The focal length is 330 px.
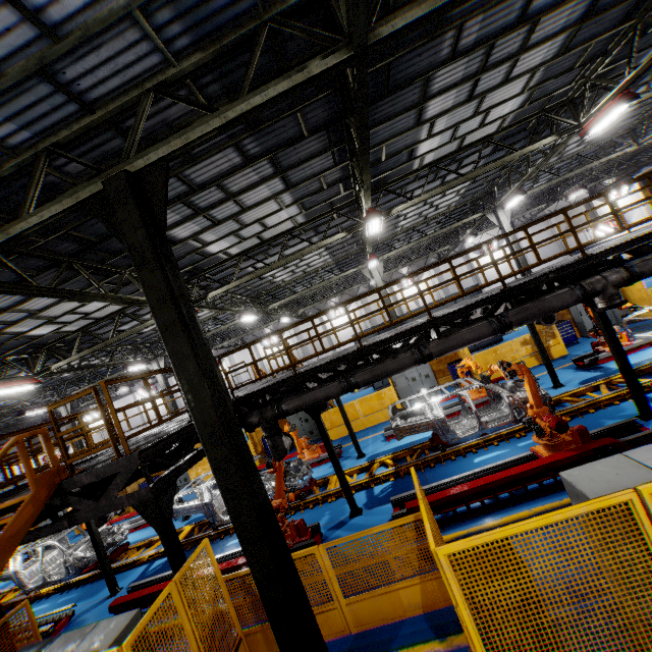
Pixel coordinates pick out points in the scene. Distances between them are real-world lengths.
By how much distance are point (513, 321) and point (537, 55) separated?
651cm

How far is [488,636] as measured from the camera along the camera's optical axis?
3885 millimetres

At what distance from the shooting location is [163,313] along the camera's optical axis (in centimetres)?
450

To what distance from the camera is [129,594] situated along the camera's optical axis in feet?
27.7

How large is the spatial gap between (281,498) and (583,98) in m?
15.1

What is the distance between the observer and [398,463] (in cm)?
1105

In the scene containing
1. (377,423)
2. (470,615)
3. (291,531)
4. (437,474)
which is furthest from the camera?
(377,423)

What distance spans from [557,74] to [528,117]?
1888 millimetres

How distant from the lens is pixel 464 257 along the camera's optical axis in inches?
1299

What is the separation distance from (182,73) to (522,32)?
23.3ft

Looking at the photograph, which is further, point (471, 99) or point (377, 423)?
point (377, 423)

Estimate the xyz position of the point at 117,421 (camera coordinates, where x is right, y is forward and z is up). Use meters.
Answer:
(-3.54, 5.54, -1.62)

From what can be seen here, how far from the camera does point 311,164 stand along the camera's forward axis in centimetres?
861

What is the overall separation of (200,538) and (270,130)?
40.8ft

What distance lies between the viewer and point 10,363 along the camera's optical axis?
13188mm

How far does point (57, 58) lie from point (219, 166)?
10.9 feet

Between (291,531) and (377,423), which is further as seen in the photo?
(377,423)

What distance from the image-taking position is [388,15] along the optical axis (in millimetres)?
5203

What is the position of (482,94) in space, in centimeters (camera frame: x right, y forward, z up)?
(409, 853, 607)

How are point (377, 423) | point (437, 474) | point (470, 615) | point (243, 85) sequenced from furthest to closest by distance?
1. point (377, 423)
2. point (437, 474)
3. point (243, 85)
4. point (470, 615)

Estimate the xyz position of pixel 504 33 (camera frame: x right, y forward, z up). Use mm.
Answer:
(3663, 6680, 6001)

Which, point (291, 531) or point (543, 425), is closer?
point (543, 425)

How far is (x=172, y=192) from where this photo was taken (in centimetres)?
743
